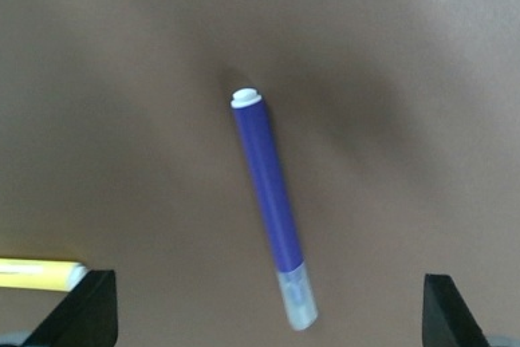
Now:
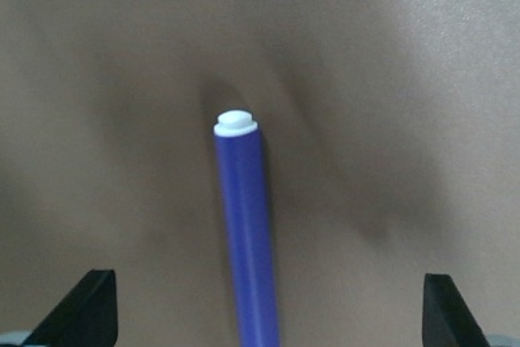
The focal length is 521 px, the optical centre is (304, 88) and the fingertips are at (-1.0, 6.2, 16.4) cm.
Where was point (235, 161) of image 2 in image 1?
[248, 125]
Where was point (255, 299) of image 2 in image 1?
[277, 218]
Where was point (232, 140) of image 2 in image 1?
[244, 109]
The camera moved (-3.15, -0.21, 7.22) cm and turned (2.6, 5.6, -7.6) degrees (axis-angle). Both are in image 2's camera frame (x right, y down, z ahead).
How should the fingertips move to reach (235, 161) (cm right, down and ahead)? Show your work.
In image 1: (248, 125)
Lens distortion: small
Without the rotation = (248, 125) rotated by (-2.6, -5.6, 7.6) degrees = (189, 138)
Parallax in x = 189 − 235 = -46 px
Pixels from centre = 189 − 304 = -115 px
Depth = (focal length × move right − pixels from centre × move ahead) / parallax = (521 × (-3.15) − (-115) × 7.22) / (-46) = (-1641.15 − (-830.3)) / (-46) = -810.85 / (-46) = 17.6 cm
Right of the camera = (x − centre x) × depth / focal length = (235 − 304) × 17.6 / 521 = -2.3 cm
Down from the camera = (y − centre y) × depth / focal length = (161 − 88) × 17.6 / 521 = 2.5 cm
From the fingertips = (right, down, depth) − fingertips = (-2.3, 2.5, 17.6) − (-1.0, 6.2, 16.4) = (-1.3, -3.7, 1.2) cm
Would closing now pinch that exact spot? no
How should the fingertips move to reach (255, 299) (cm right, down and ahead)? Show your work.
In image 1: (277, 218)
Lens distortion: small
Without the rotation = (277, 218) rotated by (-2.6, -5.6, 7.6) degrees = (206, 237)
Parallax in y = 237 − 299 = -62 px
Pixels from centre = 237 − 88 = 149 px
Depth = (focal length × move down − pixels from centre × move ahead) / parallax = (521 × (-0.21) − 149 × 7.22) / (-62) = (-109.41 − 1075.78) / (-62) = -1185.19 / (-62) = 19.1 cm
Right of the camera = (x − centre x) × depth / focal length = (255 − 304) × 19.1 / 521 = -1.8 cm
Down from the camera = (y − centre y) × depth / focal length = (299 − 88) × 19.1 / 521 = 7.7 cm
From the fingertips = (right, down, depth) − fingertips = (-1.8, 7.7, 19.1) − (-1.0, 6.2, 16.4) = (-0.8, 1.5, 2.7) cm
Would closing now pinch that exact spot? no
